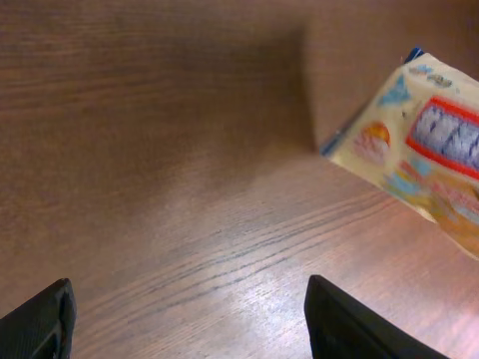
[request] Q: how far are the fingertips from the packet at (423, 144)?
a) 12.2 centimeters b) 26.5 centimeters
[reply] b) 26.5 centimeters
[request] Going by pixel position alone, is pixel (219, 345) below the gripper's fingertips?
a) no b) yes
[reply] b) yes
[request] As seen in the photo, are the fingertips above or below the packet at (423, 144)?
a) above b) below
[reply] b) below
